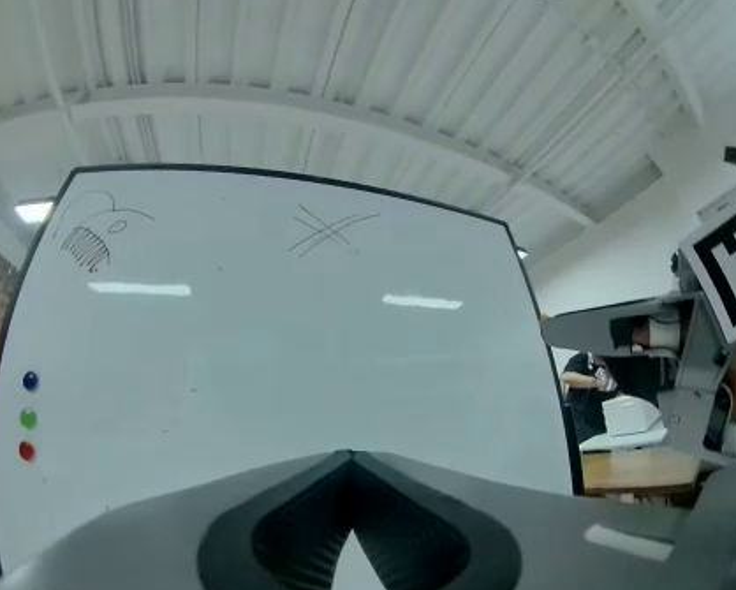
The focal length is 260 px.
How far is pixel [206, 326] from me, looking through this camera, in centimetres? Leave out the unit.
36.8
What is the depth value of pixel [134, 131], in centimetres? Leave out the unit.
123.1
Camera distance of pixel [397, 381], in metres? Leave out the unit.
0.440
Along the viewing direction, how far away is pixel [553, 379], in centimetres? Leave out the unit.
59.4
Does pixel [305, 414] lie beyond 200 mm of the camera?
yes
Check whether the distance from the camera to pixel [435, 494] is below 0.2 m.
yes
